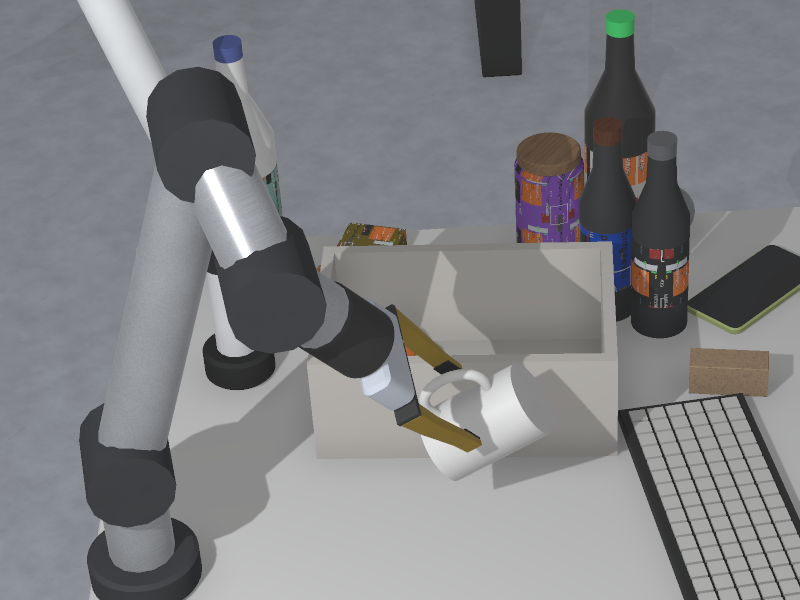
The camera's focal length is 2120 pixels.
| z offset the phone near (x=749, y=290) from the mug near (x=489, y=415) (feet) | 1.1 |
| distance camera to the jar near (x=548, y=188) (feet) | 7.5 |
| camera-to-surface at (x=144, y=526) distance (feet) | 6.3 |
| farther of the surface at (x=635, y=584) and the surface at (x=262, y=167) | surface at (x=262, y=167) |
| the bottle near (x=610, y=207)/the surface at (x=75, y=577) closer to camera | bottle near (x=610, y=207) |
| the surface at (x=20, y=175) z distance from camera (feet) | 14.3 |
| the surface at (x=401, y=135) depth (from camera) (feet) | 14.4 |
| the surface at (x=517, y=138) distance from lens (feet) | 14.3 |
